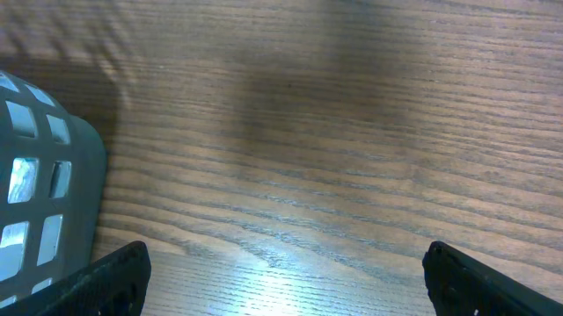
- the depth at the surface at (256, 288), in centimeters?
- about 19.6cm
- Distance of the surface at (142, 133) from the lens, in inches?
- about 8.3in
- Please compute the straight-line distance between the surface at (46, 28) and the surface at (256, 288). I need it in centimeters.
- about 26.0cm
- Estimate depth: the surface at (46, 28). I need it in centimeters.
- about 22.5cm
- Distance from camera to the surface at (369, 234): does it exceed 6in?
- yes
